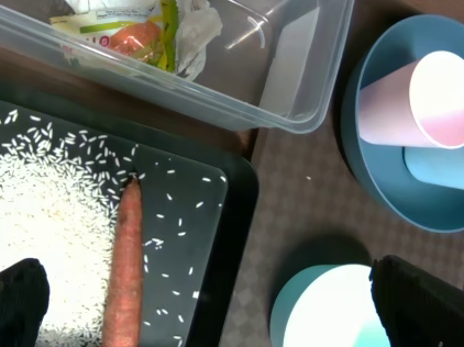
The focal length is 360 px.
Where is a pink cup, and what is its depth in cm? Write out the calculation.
Pixel: (413, 115)
Endpoints: (421, 58), (421, 146)
Apparent span = 146 - 58 = 88 px
Physical span: about 6.8 cm
Depth = focal length * physical span / apparent span = 360 * 6.8 / 88 = 27.8 cm
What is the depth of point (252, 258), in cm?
30.9
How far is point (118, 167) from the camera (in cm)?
27.9
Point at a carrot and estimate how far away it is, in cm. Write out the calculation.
Pixel: (122, 312)
Endpoints: (113, 261), (142, 264)
Apparent span = sqrt((142 - 113)^2 + (264 - 261)^2) = 29 px
Physical span: about 2.1 cm
Depth = focal length * physical span / apparent span = 360 * 2.1 / 29 = 26.1 cm
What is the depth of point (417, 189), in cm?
36.3
